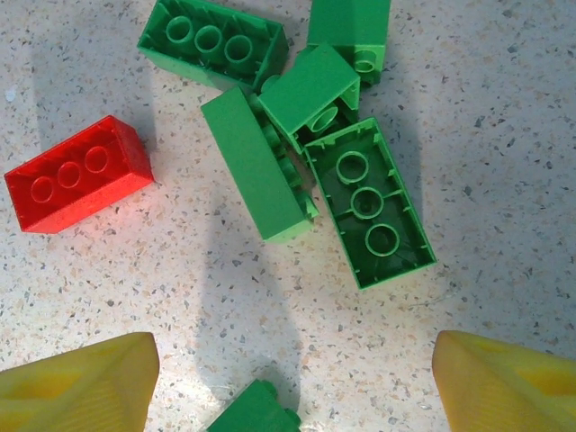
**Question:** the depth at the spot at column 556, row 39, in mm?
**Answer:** It's 155 mm away.

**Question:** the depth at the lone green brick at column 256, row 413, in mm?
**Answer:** It's 145 mm away.

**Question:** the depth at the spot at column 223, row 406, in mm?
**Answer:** It's 165 mm away.

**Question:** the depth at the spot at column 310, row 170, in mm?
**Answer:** It's 167 mm away.

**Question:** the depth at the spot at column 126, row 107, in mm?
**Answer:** It's 190 mm away.

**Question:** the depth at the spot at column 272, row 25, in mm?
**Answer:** It's 154 mm away.

